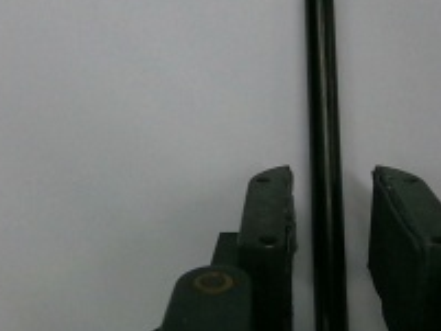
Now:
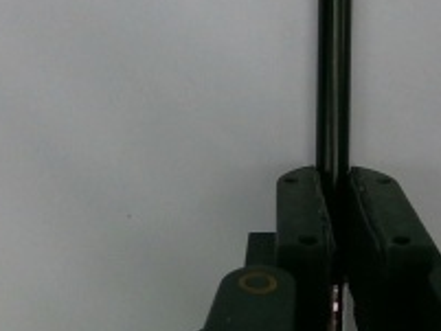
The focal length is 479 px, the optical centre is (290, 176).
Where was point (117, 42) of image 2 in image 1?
[100, 161]
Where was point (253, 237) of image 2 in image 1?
on the gripper
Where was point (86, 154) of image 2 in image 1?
[60, 269]
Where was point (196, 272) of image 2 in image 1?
out of view
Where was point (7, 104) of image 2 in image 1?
out of view
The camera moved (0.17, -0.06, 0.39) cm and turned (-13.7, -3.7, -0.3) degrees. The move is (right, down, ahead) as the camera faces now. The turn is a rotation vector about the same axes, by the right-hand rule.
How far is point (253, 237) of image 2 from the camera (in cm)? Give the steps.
Same point in image 1: it moves with the camera, so can't triangulate
Estimated depth ≈ 8.7 cm
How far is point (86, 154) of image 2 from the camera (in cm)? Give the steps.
Same point in image 1: (60, 269)
Lens distortion: small
Corrected for the turn = (60, 269) rotated by (13.7, 3.7, 0.3) degrees = (100, 151)
Parallax in x = 100 − 86 = 14 px
Pixels from centre = 100 − 290 = -190 px
Depth = (focal length × move right − pixels from centre × move ahead) ÷ parallax = (479 × 0.17 − (-190) × 0.39) ÷ 14 = (81.43 − (-74.1)) ÷ 14 = 155.53 ÷ 14 = 11.1 cm
